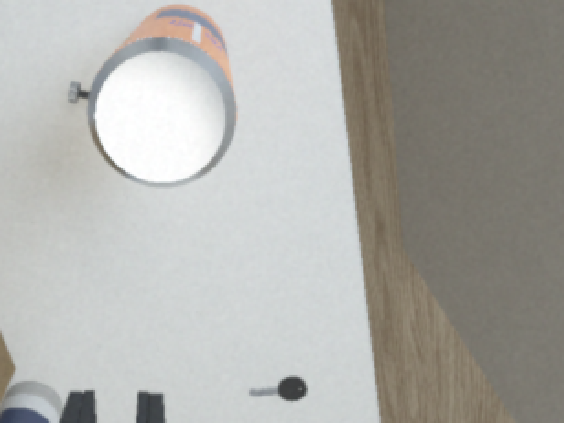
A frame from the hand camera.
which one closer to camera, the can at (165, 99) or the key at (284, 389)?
the can

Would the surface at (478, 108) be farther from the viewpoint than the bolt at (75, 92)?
yes

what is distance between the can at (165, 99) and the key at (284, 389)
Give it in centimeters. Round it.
roughly 28 centimeters

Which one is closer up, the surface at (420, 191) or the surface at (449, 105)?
the surface at (449, 105)

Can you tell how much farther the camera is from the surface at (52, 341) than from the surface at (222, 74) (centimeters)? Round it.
roughly 19 centimeters

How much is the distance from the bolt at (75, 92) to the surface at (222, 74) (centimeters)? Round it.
roughly 15 centimeters

